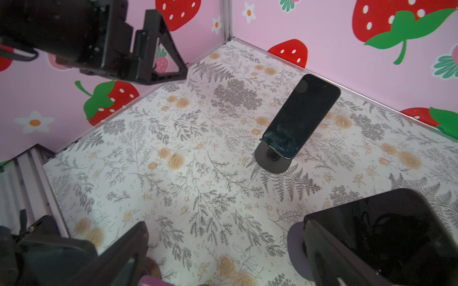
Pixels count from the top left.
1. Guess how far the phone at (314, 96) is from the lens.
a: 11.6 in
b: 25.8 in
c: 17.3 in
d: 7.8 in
a
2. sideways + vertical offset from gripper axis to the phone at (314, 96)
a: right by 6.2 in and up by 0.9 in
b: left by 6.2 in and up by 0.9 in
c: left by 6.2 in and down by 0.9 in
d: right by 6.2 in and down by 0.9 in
a
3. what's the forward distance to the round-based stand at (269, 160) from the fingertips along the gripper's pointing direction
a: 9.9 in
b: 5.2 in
a
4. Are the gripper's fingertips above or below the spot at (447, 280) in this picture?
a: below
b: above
b
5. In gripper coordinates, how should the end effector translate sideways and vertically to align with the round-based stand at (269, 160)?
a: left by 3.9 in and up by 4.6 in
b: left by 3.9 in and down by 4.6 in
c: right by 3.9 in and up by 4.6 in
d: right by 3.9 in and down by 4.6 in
d
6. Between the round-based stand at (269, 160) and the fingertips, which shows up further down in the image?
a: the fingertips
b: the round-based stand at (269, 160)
a
